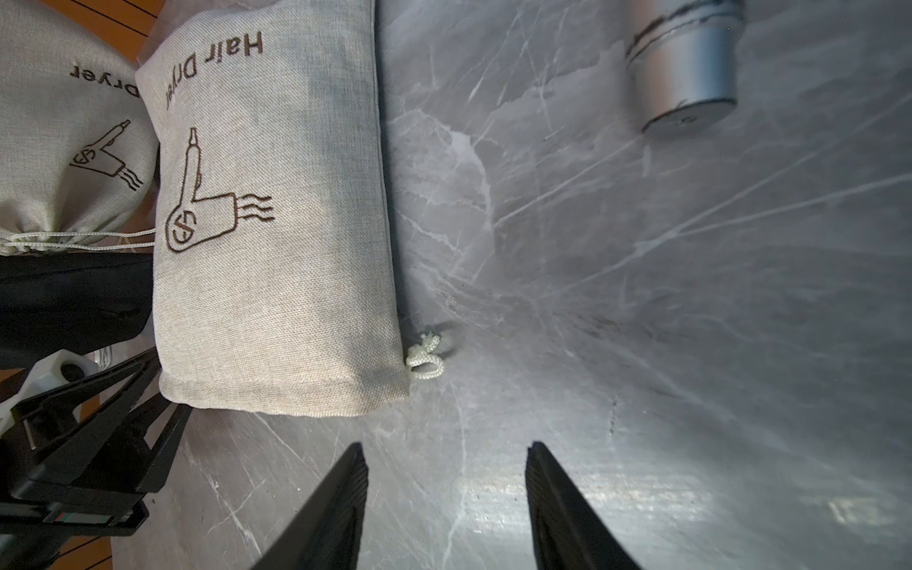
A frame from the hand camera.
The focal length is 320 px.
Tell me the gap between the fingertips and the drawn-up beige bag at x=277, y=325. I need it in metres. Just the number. 0.105
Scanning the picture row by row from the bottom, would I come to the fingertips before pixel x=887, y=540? no
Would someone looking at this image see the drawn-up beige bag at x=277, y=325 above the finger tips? yes
